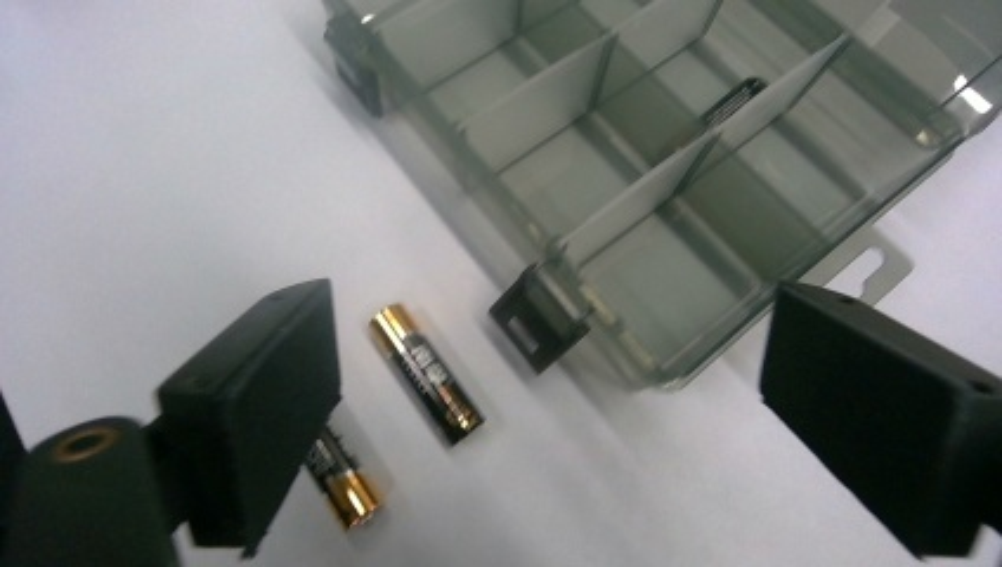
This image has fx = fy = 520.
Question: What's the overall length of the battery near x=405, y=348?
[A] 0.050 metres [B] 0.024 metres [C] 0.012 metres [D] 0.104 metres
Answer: [A]

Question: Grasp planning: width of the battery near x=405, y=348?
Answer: 0.013 metres

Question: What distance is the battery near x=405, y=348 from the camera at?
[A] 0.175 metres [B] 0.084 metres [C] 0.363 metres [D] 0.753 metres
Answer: [A]

